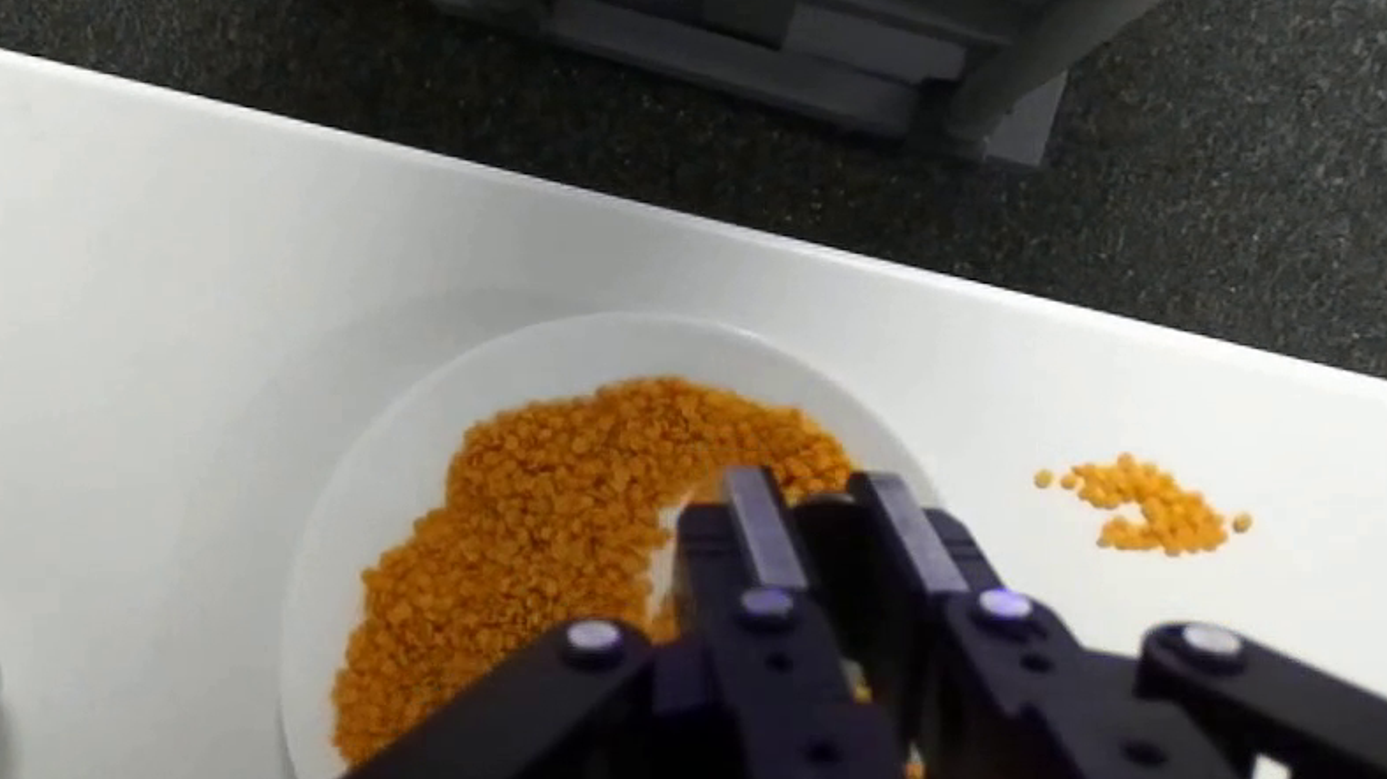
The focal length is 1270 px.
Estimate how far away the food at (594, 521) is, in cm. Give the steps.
Actual span ≈ 13.1 cm
Edges: (364, 615), (821, 429)
Span in the image = sqrt((821 - 364)^2 + (615 - 429)^2) = 493 px
Distance = focal length * actual span / span in the image = 1270 * 13.1 / 493 = 33.7 cm
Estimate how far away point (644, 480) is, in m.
0.333
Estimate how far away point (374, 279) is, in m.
0.350
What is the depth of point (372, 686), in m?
0.342
